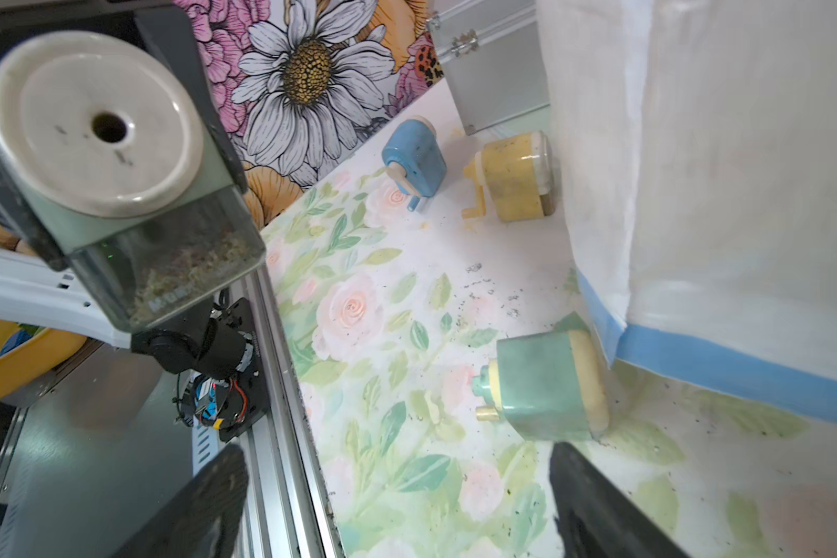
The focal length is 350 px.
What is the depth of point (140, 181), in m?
0.105
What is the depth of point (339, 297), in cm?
47.5
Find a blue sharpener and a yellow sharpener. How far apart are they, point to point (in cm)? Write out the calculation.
Blue sharpener: at (414, 159), depth ≈ 44.5 cm
Yellow sharpener: at (513, 175), depth ≈ 36.4 cm
Gap in the image plane ≈ 10.5 cm
Depth gap = 44.5 − 36.4 = 8.1 cm
Distance = √(gap in the image plane² + depth gap²) = √(10.5² + 8.1²) = 13.3 cm
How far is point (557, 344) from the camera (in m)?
0.238
